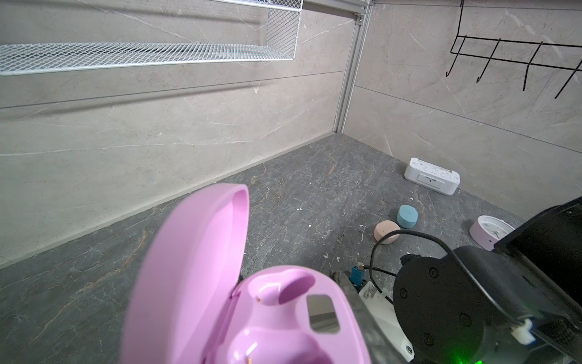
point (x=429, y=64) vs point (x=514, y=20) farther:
Point (x=429, y=64)
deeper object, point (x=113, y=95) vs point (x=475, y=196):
Point (x=475, y=196)
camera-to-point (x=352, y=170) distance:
666 mm
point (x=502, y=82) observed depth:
553 mm
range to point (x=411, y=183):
637 mm
